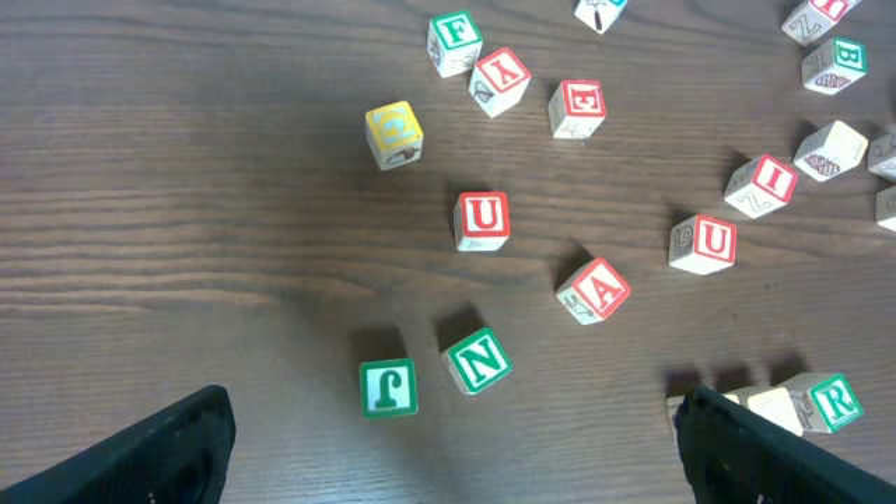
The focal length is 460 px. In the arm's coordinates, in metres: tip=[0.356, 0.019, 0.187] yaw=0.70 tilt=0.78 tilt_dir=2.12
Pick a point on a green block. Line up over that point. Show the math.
Green block: at (387, 375)
Spot straight below the gripper: (404, 405)
Offset right in the picture ≈ -0.010 m
Offset up in the picture ≈ 0.016 m
Picture right, in the arm's axes = (cos(yaw), sin(yaw)) = (cos(0.70), sin(0.70)) = (0.765, 0.644)
Picture up, in the arm's axes = (-sin(yaw), cos(yaw)) = (-0.644, 0.765)
Move = offset right × picture right + offset up × picture up = -0.010 × (0.765, 0.644) + 0.016 × (-0.644, 0.765) = (-0.018, 0.006) m
Target = tip + move = (0.356, 0.019) + (-0.018, 0.006) = (0.338, 0.025) m
Distance to move = √((-0.018)² + 0.006²) = 0.019 m
Lined up before moving (within 0.02 m)? 0.019 < 0.02, so yes
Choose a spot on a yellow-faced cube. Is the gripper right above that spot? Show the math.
Yellow-faced cube: at (389, 121)
Spot straight below the gripper: (404, 405)
Offset right in the picture ≈ -0.016 m
Offset up in the picture ≈ 0.175 m
Picture right, in the arm's axes = (cos(yaw), sin(yaw)) = (cos(0.70), sin(0.70)) = (0.765, 0.644)
Picture up, in the arm's axes = (-sin(yaw), cos(yaw)) = (-0.644, 0.765)
Move = offset right × picture right + offset up × picture up = -0.016 × (0.765, 0.644) + 0.175 × (-0.644, 0.765) = (-0.125, 0.124) m
Target = tip + move = (0.356, 0.019) + (-0.125, 0.124) = (0.231, 0.143) m
Distance to move = √((-0.125)² + 0.124²) = 0.176 m
Lined up (within 0.02 m)? 0.176 ≥ 0.02, so no
